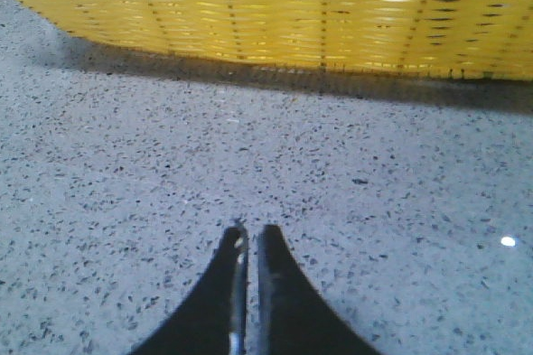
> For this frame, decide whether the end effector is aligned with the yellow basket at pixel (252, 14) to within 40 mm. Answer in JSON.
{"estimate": false}
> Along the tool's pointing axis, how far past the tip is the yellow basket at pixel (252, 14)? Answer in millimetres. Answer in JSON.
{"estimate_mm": 132}
